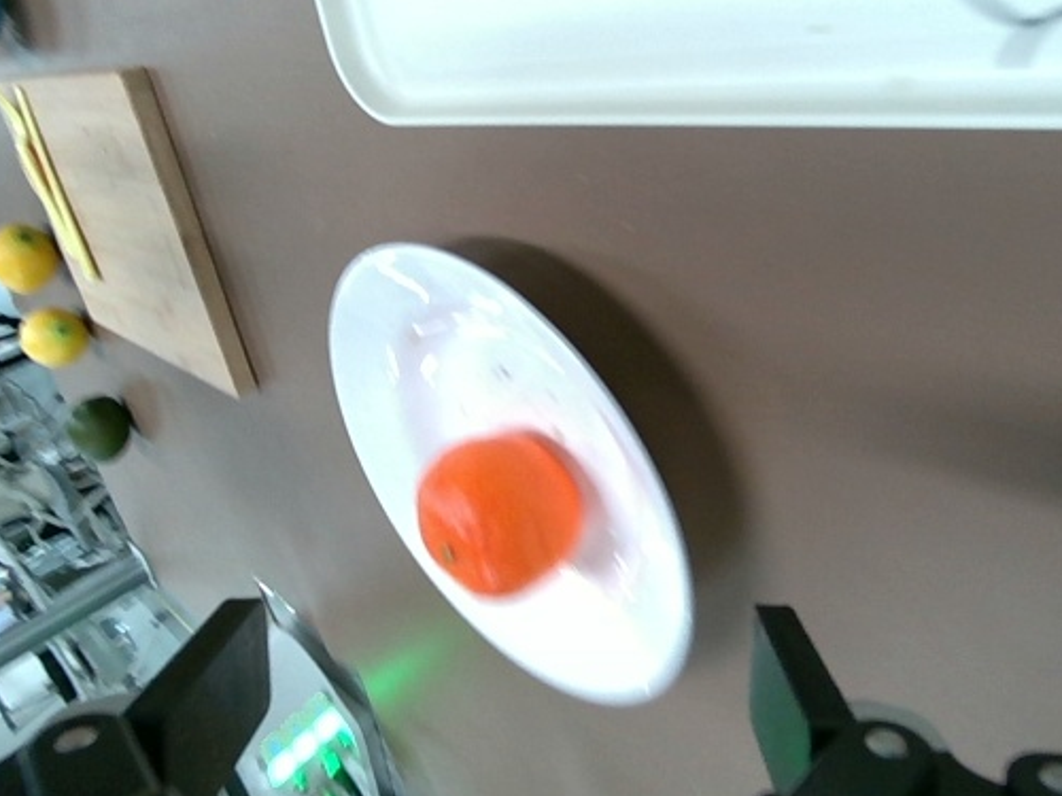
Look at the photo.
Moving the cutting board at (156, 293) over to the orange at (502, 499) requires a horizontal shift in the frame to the right.
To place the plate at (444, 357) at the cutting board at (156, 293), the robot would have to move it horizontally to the left in the image.
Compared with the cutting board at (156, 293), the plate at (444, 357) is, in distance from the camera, closer.
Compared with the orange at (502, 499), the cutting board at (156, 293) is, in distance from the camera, farther.
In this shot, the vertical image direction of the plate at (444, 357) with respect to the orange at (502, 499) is up.
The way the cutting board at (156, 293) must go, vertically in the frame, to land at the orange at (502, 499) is down.
